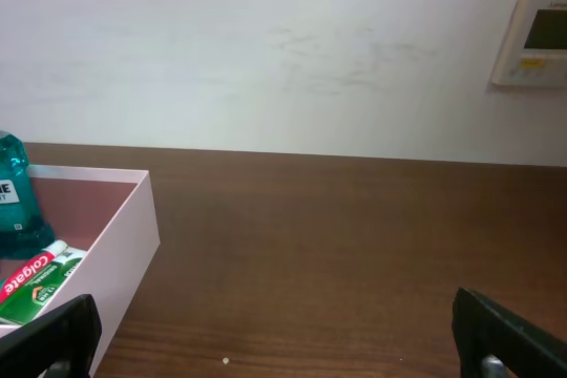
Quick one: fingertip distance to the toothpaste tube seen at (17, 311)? 26.8 cm
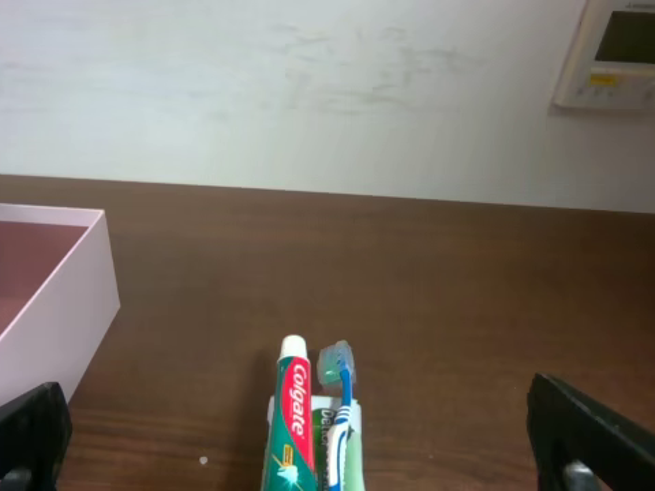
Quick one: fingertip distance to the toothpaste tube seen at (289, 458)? 14.1 cm
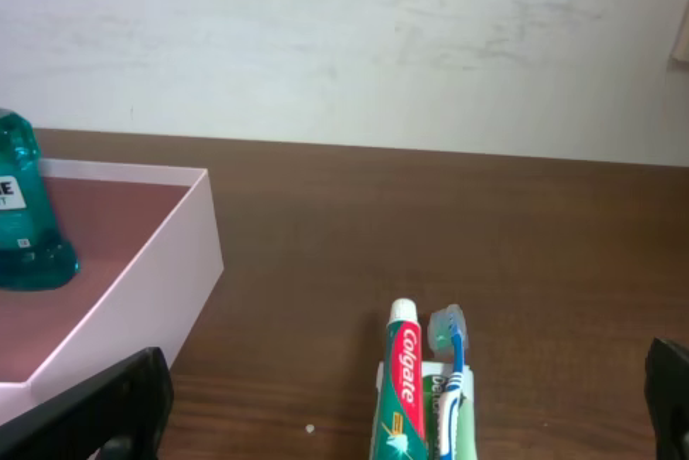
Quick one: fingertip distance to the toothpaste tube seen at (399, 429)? 14.1 cm
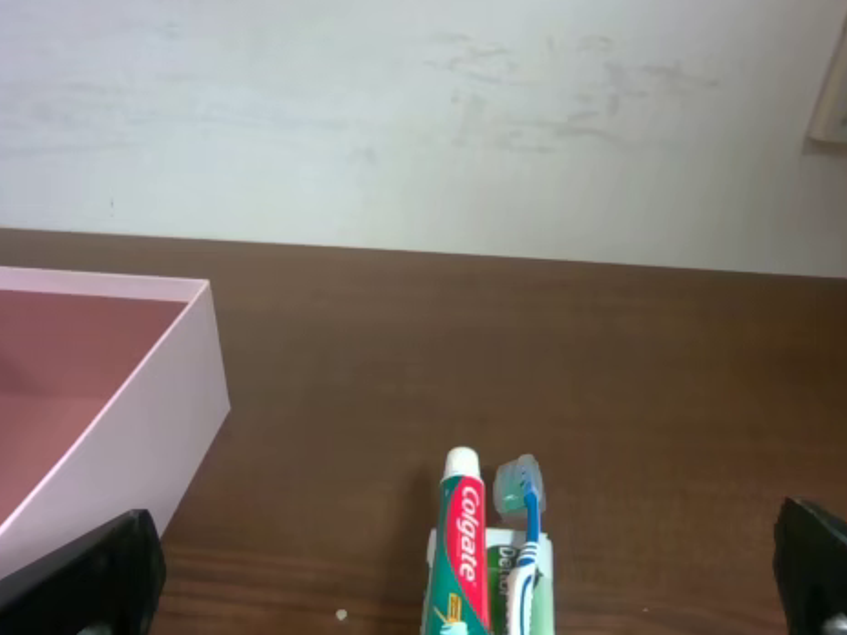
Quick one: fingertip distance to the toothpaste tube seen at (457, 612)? 14.1 cm
